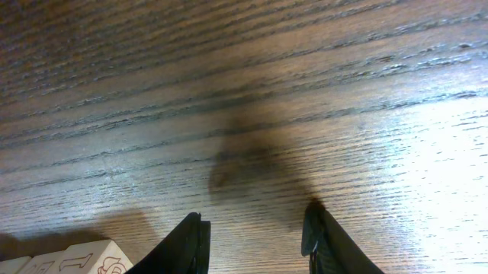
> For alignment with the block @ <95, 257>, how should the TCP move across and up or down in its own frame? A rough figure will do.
0.07 m left and 0.03 m down
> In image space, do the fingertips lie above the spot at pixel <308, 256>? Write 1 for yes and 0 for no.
1
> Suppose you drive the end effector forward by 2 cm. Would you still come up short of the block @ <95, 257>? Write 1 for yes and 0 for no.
0
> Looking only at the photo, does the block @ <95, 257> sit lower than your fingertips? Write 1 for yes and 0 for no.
1
